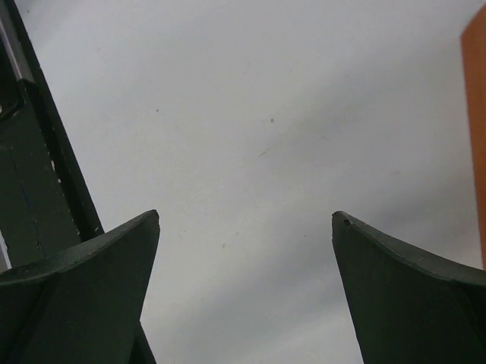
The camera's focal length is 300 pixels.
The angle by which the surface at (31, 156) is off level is 2°.
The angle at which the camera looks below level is 72°.
